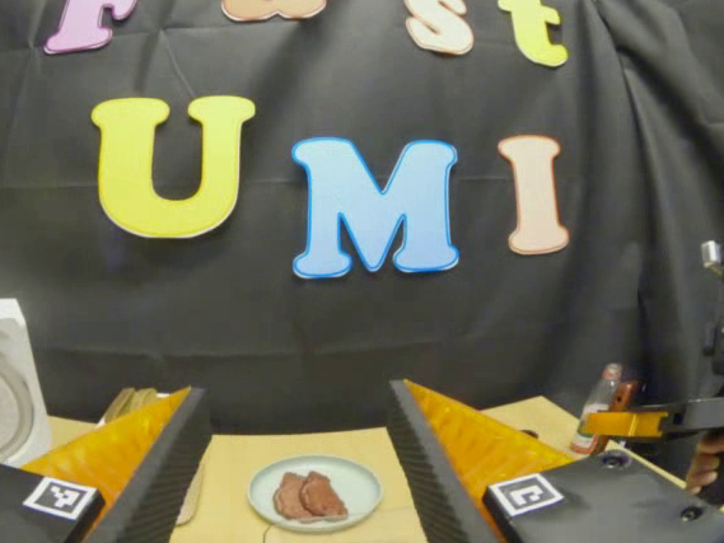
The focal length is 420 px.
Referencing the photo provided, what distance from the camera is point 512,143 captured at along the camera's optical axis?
2.851 ft

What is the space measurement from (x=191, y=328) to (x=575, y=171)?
98.1cm

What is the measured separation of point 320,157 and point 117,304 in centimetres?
55.8

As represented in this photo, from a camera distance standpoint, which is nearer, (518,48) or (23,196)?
(23,196)

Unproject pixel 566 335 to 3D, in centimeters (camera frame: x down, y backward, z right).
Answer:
(19.4, -92.2, 51.5)

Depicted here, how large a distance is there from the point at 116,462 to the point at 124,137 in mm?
837

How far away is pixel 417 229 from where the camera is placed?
2.783ft

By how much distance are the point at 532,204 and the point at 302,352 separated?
2.108 ft

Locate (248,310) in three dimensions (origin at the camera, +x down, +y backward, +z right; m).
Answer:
(0.097, -0.818, -0.231)

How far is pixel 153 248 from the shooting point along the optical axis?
0.754 m

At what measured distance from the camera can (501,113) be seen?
87.7cm

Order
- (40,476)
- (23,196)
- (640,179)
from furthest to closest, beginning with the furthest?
(640,179) > (23,196) > (40,476)

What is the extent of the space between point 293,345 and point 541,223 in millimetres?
642

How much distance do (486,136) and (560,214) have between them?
27.6 centimetres

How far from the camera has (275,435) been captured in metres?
0.805

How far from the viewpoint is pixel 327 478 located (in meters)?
0.615

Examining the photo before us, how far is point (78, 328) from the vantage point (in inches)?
28.68

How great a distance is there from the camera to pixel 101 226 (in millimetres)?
723

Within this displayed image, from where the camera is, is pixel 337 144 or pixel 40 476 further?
pixel 337 144

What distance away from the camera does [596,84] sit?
840mm

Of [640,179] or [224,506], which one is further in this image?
[640,179]

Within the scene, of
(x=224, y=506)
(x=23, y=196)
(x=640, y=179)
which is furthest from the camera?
(x=640, y=179)

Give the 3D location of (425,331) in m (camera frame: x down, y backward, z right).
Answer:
(0.155, -0.909, 0.146)
